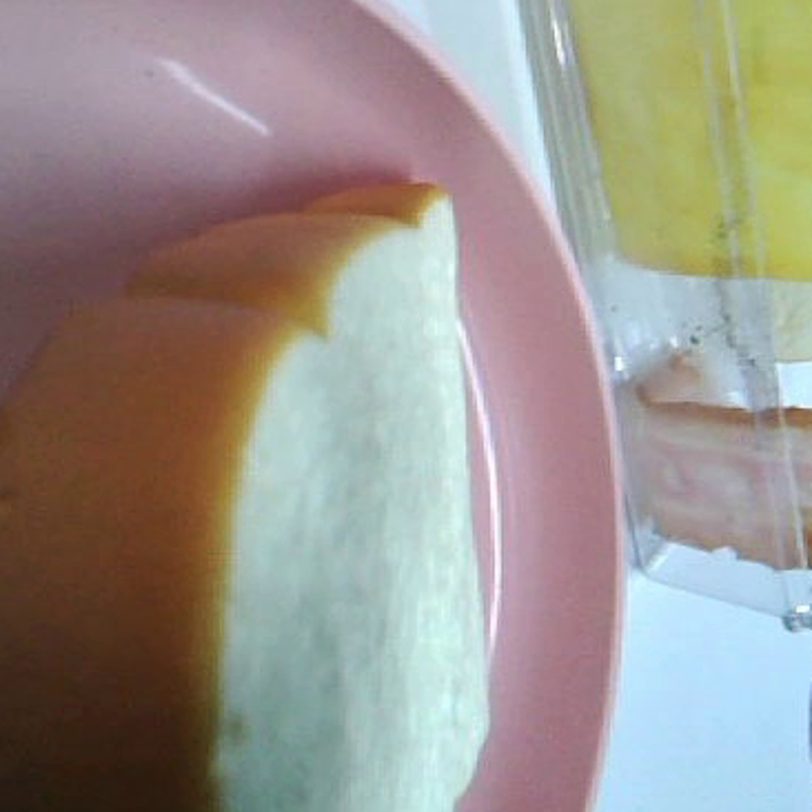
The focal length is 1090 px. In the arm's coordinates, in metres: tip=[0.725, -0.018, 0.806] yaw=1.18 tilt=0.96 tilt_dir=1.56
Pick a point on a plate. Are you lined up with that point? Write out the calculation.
Plate: pixel (38, 85)
Going straight down, the gripper lands at: (92, 566)
Offset right in the image ≈ -0.010 m
Offset up in the image ≈ 0.068 m
Image right, in the arm's axes = (cos(yaw), sin(yaw)) = (cos(1.18), sin(1.18)) = (0.381, 0.925)
Image up, in the arm's axes = (-sin(yaw), cos(yaw)) = (-0.925, 0.381)
Move = offset right × image right + offset up × image up = -0.010 × (0.381, 0.925) + 0.068 × (-0.925, 0.381) = (-0.067, 0.017) m
Target = tip + move = (0.725, -0.018) + (-0.067, 0.017) = (0.658, -0.001) m
Length of the move = √((-0.067)² + 0.017²) = 0.069 m
Lined up (within 0.02 m)? 0.069 ≥ 0.02, so no
